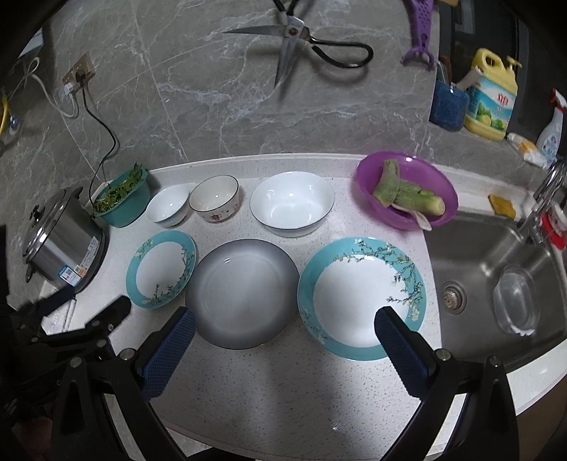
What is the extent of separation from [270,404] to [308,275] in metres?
0.207

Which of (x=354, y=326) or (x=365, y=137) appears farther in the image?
(x=365, y=137)

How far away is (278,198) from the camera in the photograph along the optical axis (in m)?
0.454

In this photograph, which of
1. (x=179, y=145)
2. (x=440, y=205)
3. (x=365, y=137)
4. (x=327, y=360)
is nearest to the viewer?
(x=327, y=360)

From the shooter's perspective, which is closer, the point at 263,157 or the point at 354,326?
the point at 354,326

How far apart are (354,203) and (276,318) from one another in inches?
11.23

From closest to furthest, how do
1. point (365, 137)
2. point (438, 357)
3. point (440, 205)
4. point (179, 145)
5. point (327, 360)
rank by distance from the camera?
point (438, 357) → point (327, 360) → point (440, 205) → point (365, 137) → point (179, 145)

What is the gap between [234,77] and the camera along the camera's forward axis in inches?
12.82

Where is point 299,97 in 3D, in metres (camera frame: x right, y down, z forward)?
(0.030, -0.292, 0.357)

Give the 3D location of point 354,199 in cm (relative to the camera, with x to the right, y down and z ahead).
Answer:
(15.2, -9.9, 44.8)

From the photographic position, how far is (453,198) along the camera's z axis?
13.07 inches

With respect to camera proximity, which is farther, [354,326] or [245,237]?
[245,237]

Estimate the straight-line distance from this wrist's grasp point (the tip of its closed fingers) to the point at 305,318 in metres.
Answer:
0.178

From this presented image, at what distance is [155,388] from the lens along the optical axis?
0.209ft

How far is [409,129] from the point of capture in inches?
14.33

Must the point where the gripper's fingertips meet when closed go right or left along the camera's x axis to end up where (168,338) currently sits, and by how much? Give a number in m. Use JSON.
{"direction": "left", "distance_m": 0.053}

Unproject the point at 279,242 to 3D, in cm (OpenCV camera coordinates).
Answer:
(-0.8, -0.5, 40.7)

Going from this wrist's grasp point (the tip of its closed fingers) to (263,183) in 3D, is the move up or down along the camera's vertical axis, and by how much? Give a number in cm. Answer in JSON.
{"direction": "up", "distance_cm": 16.2}

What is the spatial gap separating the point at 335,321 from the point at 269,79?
0.449 m

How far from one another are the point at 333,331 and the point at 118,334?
417mm

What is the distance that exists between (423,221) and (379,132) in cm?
22.3

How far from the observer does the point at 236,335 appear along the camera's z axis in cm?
31.3

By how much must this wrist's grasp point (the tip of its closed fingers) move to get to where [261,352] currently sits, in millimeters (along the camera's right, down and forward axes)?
(-35, 122, 166)

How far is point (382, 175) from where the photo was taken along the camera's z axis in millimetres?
381

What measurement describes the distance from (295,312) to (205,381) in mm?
181

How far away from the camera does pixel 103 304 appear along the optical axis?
36.5cm

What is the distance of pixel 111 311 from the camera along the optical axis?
0.096 metres
